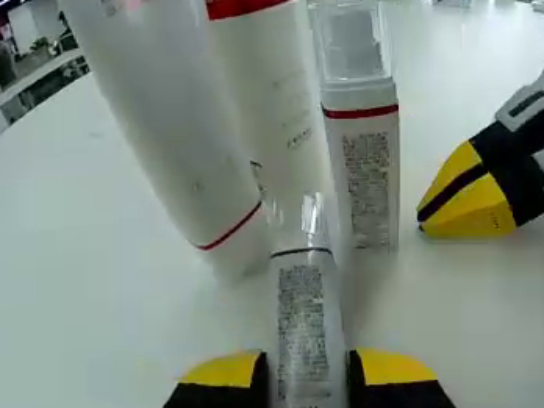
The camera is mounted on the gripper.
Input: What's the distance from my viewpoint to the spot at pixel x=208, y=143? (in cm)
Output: Close to 13.5 centimetres.
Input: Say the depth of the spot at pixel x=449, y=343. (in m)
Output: Roughly 0.128 metres from the viewpoint.
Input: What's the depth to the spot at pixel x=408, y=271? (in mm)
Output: About 170 millimetres.
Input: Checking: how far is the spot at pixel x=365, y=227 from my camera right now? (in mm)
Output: The depth is 173 millimetres.
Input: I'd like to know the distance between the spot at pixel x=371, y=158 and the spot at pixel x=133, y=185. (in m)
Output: 0.238 metres or so.
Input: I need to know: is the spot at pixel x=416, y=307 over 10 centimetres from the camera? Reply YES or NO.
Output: YES
